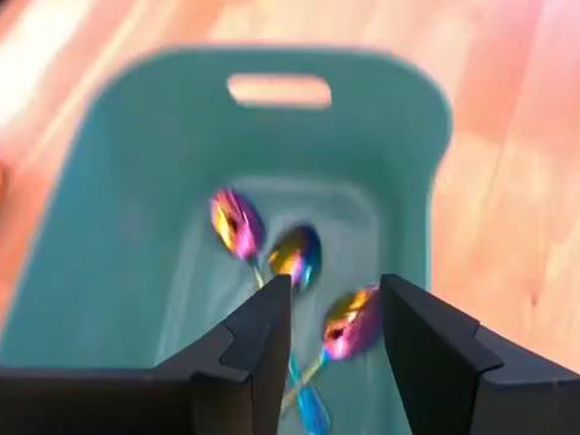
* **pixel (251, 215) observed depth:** 284 mm.
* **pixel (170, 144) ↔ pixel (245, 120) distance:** 51 mm.
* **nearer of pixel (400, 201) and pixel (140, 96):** Pixel (140, 96).
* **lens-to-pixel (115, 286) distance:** 229 mm.
